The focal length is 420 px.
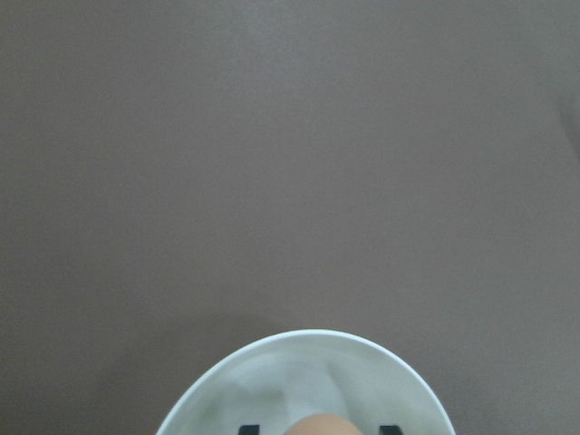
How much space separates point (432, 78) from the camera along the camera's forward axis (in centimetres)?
25.7

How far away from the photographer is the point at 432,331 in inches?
8.83

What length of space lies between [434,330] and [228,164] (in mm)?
139

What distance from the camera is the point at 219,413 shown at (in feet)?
0.629

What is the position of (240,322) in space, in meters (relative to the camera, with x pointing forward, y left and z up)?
(0.203, 0.024, -0.049)

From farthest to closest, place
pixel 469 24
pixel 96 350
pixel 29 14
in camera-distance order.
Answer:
pixel 469 24
pixel 29 14
pixel 96 350

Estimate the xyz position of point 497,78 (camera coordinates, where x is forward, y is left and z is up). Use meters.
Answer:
(0.269, -0.132, 0.091)

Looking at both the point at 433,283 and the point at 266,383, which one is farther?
the point at 433,283

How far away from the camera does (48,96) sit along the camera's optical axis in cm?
20.2

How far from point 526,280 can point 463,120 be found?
0.332 feet

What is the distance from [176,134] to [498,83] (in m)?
0.203

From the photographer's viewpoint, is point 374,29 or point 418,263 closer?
point 418,263

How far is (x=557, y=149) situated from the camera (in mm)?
268

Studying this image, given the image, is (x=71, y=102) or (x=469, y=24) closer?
(x=71, y=102)

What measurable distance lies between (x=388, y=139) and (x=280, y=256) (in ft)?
0.306

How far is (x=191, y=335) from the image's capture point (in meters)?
0.196

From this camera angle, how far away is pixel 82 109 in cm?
20.5

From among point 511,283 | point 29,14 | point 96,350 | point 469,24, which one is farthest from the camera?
point 469,24

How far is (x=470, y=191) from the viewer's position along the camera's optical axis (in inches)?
9.74

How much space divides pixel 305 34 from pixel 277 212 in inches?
4.19

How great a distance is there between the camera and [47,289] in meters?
0.186

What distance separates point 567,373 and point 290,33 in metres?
0.249

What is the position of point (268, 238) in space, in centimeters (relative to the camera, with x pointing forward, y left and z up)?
(21.4, 1.1, -1.0)
